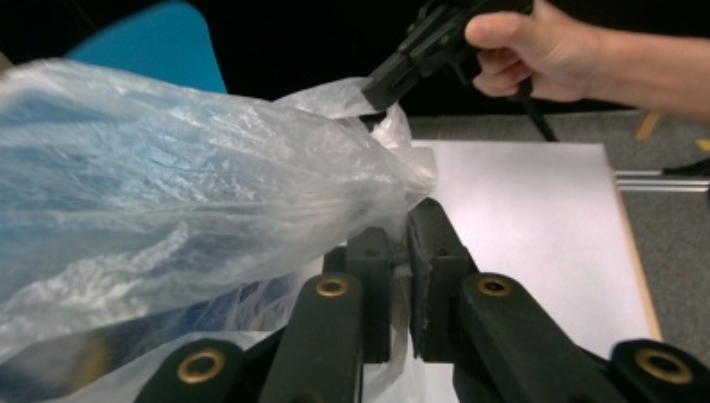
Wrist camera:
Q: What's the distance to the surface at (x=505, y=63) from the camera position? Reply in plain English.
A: Around 29.9cm.
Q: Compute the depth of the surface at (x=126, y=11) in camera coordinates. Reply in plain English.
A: Roughly 110.8cm.
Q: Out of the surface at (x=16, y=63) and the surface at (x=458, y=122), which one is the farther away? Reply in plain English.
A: The surface at (x=458, y=122) is further.
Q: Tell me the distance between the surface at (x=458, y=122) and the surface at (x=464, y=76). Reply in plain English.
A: Straight line: 122.8cm.
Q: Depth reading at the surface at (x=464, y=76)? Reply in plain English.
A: I'd say 29.4cm.
